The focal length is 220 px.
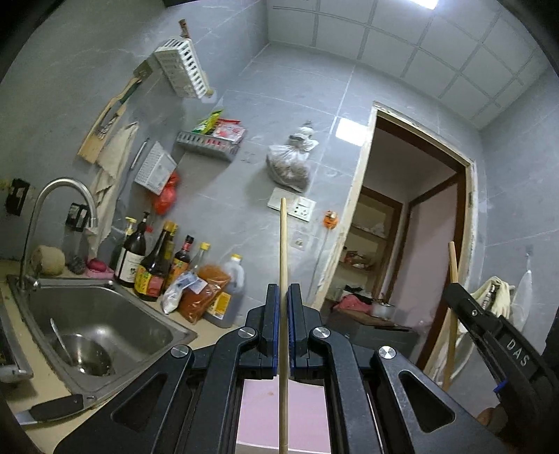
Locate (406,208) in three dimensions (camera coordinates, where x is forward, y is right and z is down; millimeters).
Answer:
(2011, 1357, -295)

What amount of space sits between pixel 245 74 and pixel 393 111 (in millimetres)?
852

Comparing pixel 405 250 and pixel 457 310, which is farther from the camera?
pixel 405 250

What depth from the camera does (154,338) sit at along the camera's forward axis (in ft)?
1.548

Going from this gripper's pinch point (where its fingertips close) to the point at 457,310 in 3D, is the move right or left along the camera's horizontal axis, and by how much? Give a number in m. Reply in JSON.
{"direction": "right", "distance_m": 0.141}

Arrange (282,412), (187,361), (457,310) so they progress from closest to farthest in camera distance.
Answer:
(187,361) → (282,412) → (457,310)

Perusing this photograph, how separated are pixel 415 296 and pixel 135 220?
1.813 m

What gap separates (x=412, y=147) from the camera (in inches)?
58.09

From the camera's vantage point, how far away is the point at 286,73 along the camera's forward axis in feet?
3.103

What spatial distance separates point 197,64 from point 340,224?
0.788 meters

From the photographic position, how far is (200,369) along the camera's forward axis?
63 millimetres

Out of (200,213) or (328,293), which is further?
(328,293)

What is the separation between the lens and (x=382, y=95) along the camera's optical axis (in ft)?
3.043

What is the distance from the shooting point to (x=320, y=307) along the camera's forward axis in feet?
2.553

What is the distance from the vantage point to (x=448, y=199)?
1.277m

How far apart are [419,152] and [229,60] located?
5.323 feet

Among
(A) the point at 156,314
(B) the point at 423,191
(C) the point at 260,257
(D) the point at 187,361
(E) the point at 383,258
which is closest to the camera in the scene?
(D) the point at 187,361

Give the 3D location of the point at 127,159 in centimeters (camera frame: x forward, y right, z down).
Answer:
(50.2, -46.9, -23.2)

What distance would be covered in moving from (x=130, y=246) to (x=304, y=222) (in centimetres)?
63.6

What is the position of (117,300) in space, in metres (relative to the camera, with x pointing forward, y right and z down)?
(0.487, -0.492, 0.194)

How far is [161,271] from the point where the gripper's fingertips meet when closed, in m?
0.617

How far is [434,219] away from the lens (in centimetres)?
144.3

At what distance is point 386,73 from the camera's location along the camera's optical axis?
3.120 feet

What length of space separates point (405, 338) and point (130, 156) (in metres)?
1.676

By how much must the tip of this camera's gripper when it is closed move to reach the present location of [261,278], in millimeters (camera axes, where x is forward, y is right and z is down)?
(648, -70, 122)

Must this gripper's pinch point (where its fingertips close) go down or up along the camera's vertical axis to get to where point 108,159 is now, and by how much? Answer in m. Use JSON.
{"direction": "up", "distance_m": 0.258}

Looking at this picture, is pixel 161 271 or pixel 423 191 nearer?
pixel 161 271
